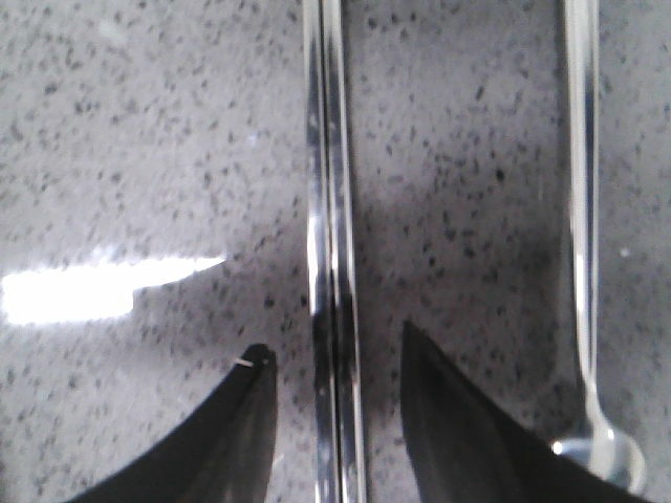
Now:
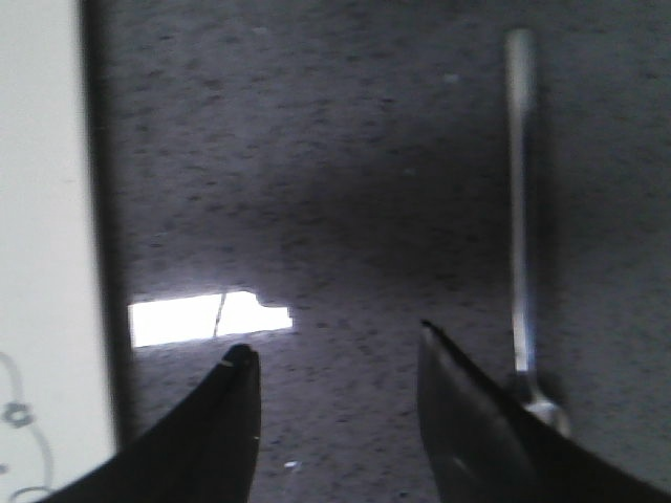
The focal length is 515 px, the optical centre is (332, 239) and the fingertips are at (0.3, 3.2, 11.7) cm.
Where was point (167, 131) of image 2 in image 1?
out of view
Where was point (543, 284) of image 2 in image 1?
[608, 250]
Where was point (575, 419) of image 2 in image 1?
[651, 458]
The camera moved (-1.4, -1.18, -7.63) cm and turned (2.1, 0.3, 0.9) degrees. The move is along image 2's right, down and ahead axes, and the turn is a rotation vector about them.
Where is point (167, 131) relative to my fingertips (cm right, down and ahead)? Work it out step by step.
Match in image 1: out of view, so can't triangulate
Estimated depth ≈ 19.6 cm
Right of the camera = (x − centre x) × depth ÷ focal length = (167 − 332) × 19.6 ÷ 515 = -6.3 cm
Down from the camera = (y − centre y) × depth ÷ focal length = (131 − 239) × 19.6 ÷ 515 = -4.1 cm
Offset = (right, down, depth) − fingertips = (-6.3, -4.1, 19.6) − (0.3, 3.2, 11.7) = (-6.6, -7.3, 7.9) cm
Between the fingers? no
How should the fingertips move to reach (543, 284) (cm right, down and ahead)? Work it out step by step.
Match in image 1: (608, 250)
Lens distortion: small
Corrected for the turn = (608, 250) rotated by (-2.1, -0.3, -0.9) degrees = (605, 265)
Shift in x = 605 − 543 = 62 px
Pixels from centre = 605 − 332 = 273 px
Depth = (focal length × move right − pixels from centre × move ahead) ÷ shift = (515 × (-1.4) − 273 × (-7.63)) ÷ 62 = (-721 − (-2082.99)) ÷ 62 = 1361.99 ÷ 62 = 22.0 cm
Right of the camera = (x − centre x) × depth ÷ focal length = (543 − 332) × 22.0 ÷ 515 = 9.0 cm
Down from the camera = (y − centre y) × depth ÷ focal length = (284 − 239) × 22.0 ÷ 515 = 1.9 cm
Offset = (right, down, depth) − fingertips = (9.0, 1.9, 22.0) − (0.3, 3.2, 11.7) = (8.7, -1.3, 10.3) cm
Between the fingers? no
